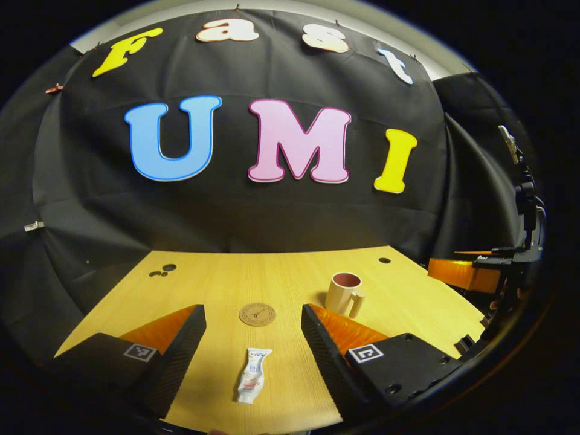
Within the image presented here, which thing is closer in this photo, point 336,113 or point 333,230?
point 336,113

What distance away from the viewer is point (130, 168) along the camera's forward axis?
0.481 metres

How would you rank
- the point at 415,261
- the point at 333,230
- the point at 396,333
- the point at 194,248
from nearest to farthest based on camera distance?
the point at 396,333, the point at 194,248, the point at 333,230, the point at 415,261

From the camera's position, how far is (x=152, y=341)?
65 mm

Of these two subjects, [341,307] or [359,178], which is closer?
[341,307]

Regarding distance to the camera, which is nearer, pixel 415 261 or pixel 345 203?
pixel 345 203

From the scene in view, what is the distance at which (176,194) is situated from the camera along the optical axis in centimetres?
57.5

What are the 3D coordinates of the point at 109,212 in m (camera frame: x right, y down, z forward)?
(-0.659, -0.026, 0.485)

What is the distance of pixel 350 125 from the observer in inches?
24.07

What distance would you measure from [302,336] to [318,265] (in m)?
0.352

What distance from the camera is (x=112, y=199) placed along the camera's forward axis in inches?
18.84

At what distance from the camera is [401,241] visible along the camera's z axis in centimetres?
85.6

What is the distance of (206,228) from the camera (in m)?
0.654

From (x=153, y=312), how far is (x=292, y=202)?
582 mm

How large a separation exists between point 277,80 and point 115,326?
928 millimetres

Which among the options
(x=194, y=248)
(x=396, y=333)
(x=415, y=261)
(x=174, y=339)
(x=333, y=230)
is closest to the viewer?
(x=174, y=339)

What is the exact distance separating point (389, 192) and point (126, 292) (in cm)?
102.0

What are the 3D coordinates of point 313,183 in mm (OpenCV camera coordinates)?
(84, -136, 670)

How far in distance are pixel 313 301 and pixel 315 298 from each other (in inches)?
0.60

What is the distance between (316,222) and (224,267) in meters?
0.386

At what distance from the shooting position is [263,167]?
60.6 centimetres

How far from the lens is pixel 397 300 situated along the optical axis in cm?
45.2

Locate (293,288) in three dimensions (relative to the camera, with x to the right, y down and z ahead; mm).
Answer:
(18, 234, 532)
